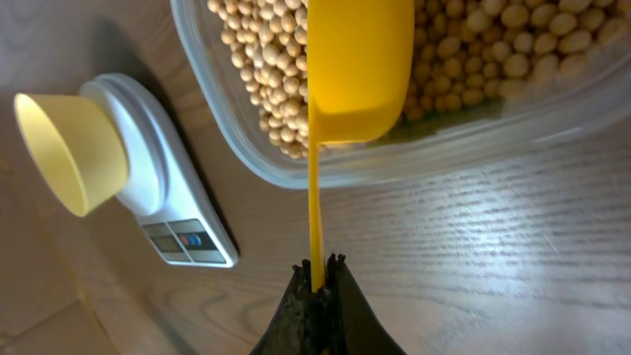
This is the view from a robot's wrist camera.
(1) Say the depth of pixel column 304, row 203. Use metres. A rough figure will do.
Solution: 0.25 metres.
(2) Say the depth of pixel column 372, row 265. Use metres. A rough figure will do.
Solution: 0.23 metres.
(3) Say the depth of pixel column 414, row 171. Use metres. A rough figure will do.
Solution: 0.10 metres.
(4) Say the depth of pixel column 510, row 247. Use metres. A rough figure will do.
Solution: 0.17 metres.
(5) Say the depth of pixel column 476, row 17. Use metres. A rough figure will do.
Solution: 0.10 metres.
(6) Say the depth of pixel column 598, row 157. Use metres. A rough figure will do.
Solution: 0.13 metres.
